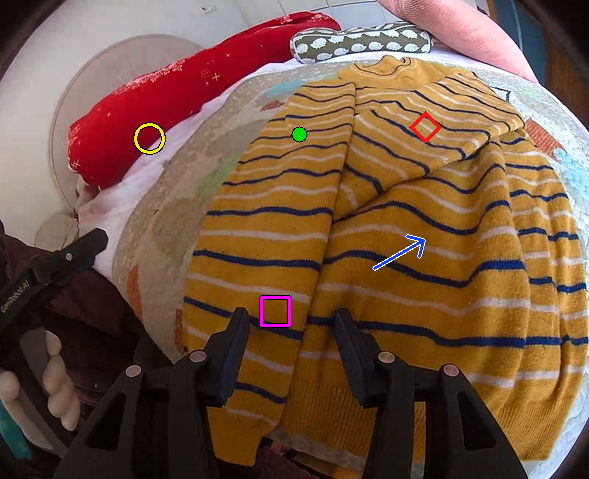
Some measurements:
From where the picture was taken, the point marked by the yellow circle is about 21.0 in away.
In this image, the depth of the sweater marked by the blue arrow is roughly 4.8 in.
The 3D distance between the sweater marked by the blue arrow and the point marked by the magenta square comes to 3.9 in.
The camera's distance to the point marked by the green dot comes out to 9.0 in.
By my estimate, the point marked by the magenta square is 5.0 in from the camera.
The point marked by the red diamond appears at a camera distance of 6.8 in.
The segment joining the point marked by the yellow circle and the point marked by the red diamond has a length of 28.1 in.
